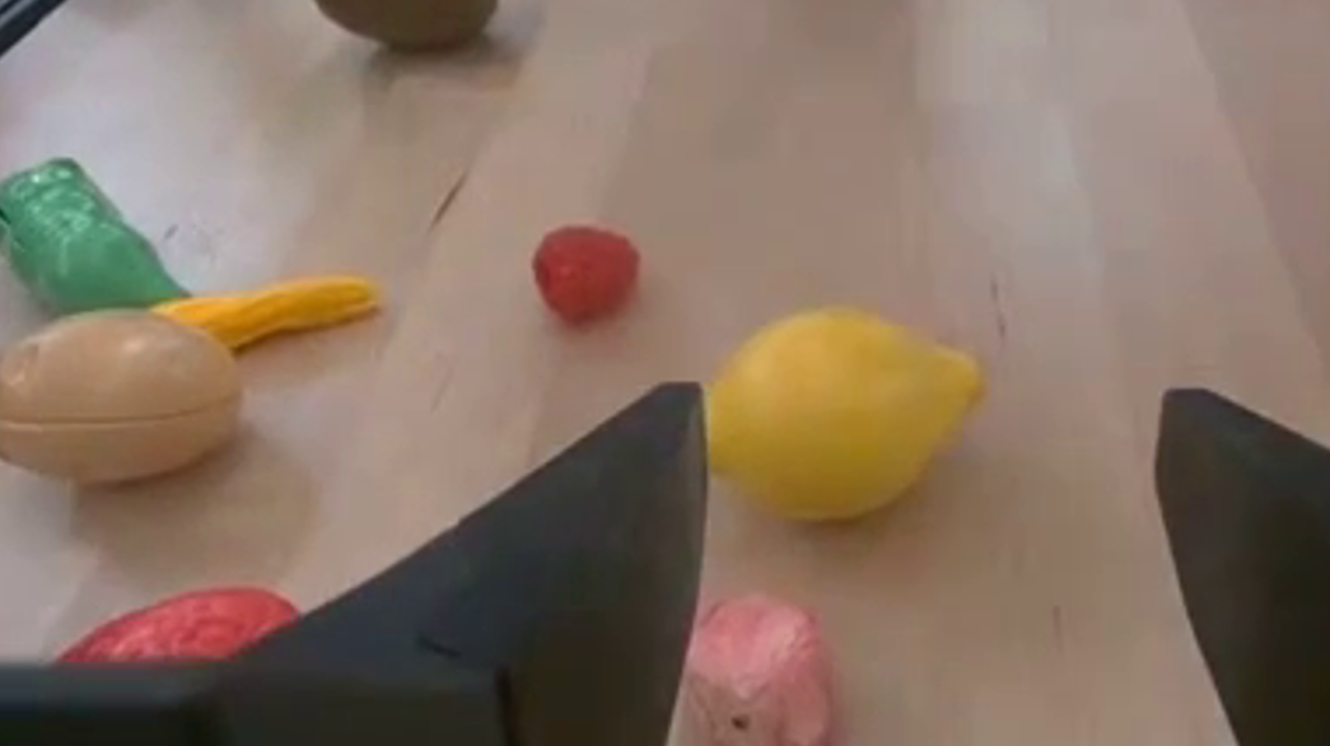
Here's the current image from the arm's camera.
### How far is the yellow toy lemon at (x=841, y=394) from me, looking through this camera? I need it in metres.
Around 0.226 metres

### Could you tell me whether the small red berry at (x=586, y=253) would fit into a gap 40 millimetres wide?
Yes

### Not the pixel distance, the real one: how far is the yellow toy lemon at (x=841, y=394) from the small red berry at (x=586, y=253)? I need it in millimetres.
Around 103 millimetres

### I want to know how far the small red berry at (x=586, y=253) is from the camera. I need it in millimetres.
Around 300 millimetres

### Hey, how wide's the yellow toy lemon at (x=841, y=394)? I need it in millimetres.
Around 44 millimetres

